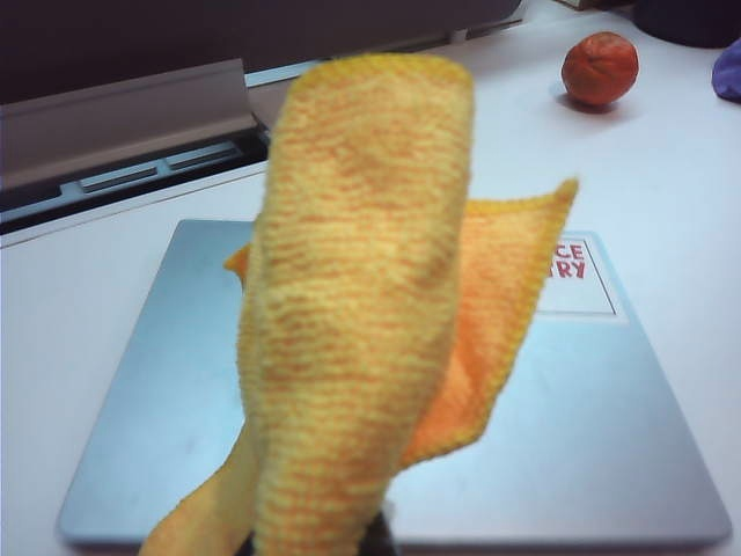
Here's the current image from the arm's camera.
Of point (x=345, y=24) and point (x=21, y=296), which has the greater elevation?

point (x=345, y=24)

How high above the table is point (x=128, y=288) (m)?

0.000

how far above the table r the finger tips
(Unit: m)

0.183

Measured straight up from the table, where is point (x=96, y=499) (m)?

0.021

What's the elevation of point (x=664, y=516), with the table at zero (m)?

0.020

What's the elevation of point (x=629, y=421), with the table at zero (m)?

0.020

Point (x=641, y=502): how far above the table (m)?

0.020

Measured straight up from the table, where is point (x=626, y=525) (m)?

0.020

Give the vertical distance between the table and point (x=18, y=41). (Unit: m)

0.097

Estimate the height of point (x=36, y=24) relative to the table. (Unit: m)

0.108

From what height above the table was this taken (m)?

0.278

